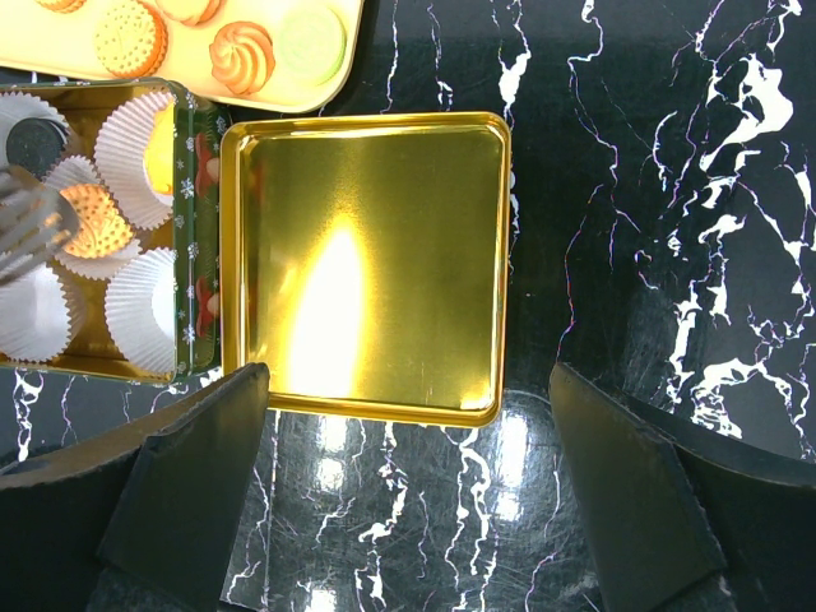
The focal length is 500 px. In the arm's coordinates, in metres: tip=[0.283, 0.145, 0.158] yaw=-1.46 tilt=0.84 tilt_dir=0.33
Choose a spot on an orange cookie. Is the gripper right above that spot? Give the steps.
Orange cookie: at (106, 232)
Going straight down, the gripper lands at: (470, 330)
Error right in the picture ≈ -0.227 m
Error up in the picture ≈ 0.061 m
Picture right, in the arm's axes = (cos(yaw), sin(yaw)) = (cos(-1.46), sin(-1.46)) = (0.111, -0.994)
Picture up, in the arm's axes = (-sin(yaw), cos(yaw)) = (0.994, 0.111)
Move = error right · picture right + error up · picture up = -0.227 · (0.111, -0.994) + 0.061 · (0.994, 0.111) = (0.035, 0.232) m
Target = tip + move = (0.283, 0.145) + (0.035, 0.232) = (0.318, 0.377) m
Length of the move = √(0.035² + 0.232²) = 0.235 m
Lined up (within 0.02 m)? 0.235 ≥ 0.02, so no
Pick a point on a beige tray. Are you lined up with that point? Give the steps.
Beige tray: at (46, 41)
Going straight down, the gripper lands at: (470, 330)
Error right in the picture ≈ -0.283 m
Error up in the picture ≈ 0.194 m
Picture right, in the arm's axes = (cos(yaw), sin(yaw)) = (cos(-1.46), sin(-1.46)) = (0.111, -0.994)
Picture up, in the arm's axes = (-sin(yaw), cos(yaw)) = (0.994, 0.111)
Move = error right · picture right + error up · picture up = -0.283 · (0.111, -0.994) + 0.194 · (0.994, 0.111) = (0.161, 0.303) m
Target = tip + move = (0.283, 0.145) + (0.161, 0.303) = (0.444, 0.448) m
Length of the move = √(0.161² + 0.303²) = 0.343 m
Lined up (within 0.02 m)? 0.343 ≥ 0.02, so no
